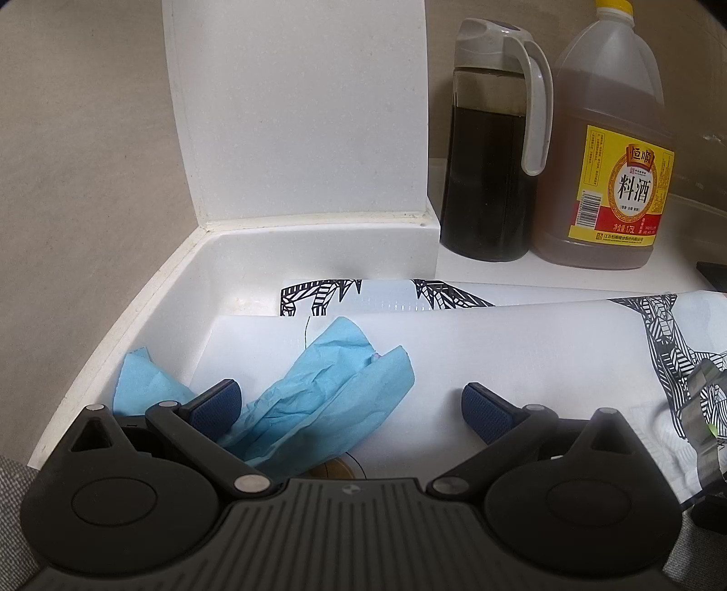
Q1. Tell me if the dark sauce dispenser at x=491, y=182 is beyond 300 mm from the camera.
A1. No.

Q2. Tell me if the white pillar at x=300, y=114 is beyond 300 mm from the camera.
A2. No.

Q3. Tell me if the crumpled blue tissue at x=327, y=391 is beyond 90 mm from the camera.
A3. Yes.

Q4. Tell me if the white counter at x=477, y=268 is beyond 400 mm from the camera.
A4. No.

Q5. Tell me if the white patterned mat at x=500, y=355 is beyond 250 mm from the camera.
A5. No.

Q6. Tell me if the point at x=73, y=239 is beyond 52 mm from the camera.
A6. Yes.

